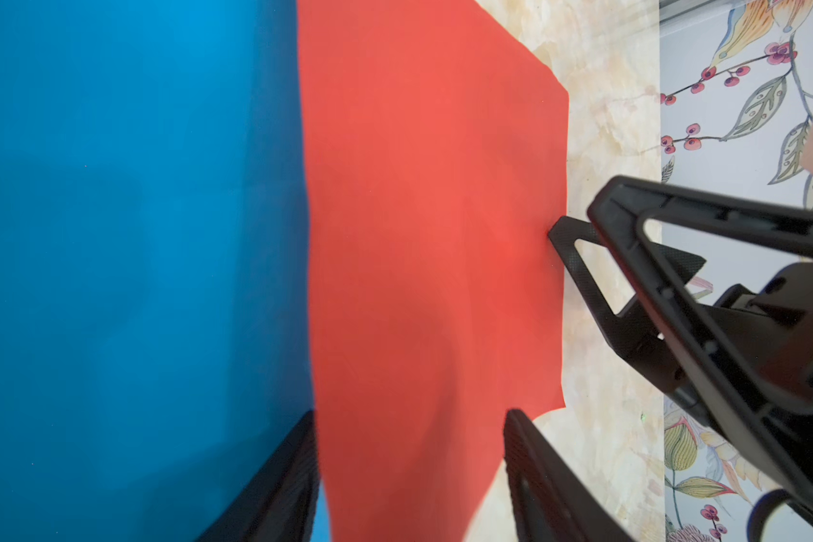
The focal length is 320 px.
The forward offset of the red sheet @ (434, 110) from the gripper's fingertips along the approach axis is 0.076 m.
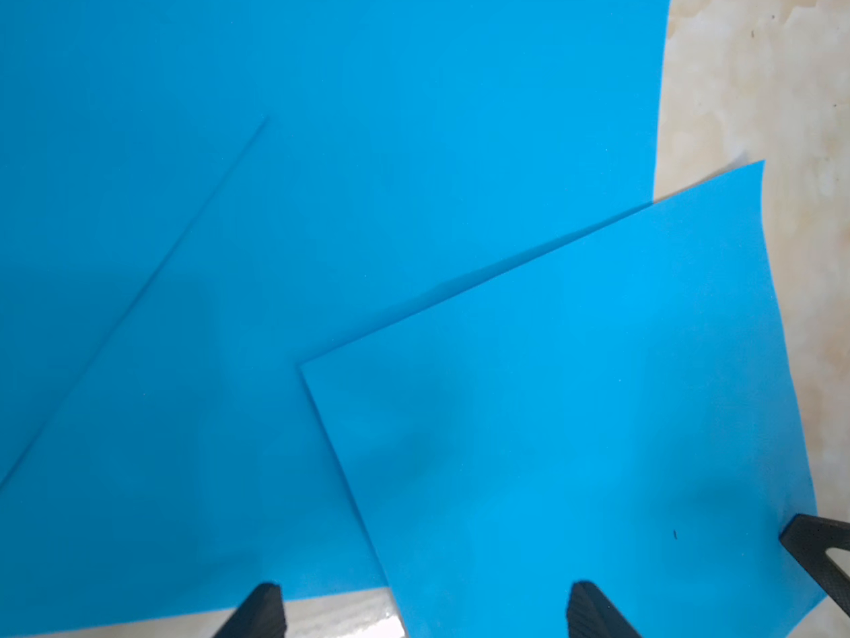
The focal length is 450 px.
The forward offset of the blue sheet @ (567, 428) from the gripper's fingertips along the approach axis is 0.058 m.
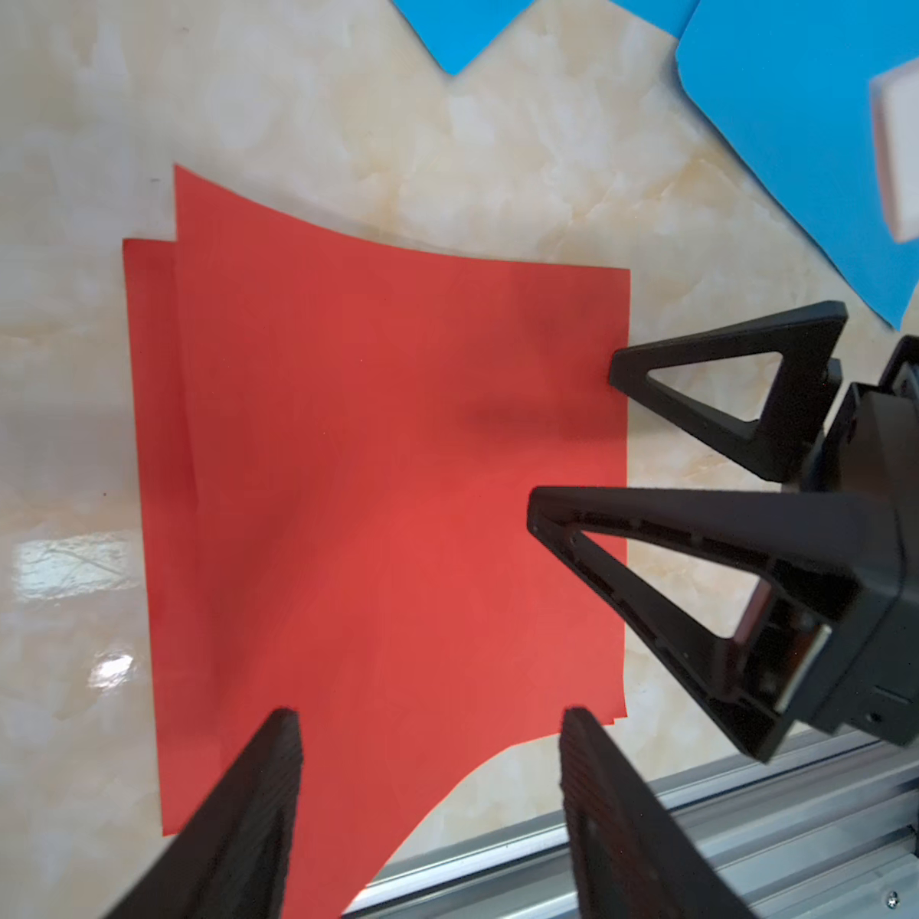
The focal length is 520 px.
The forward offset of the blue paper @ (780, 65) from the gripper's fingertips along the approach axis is 0.223 m.
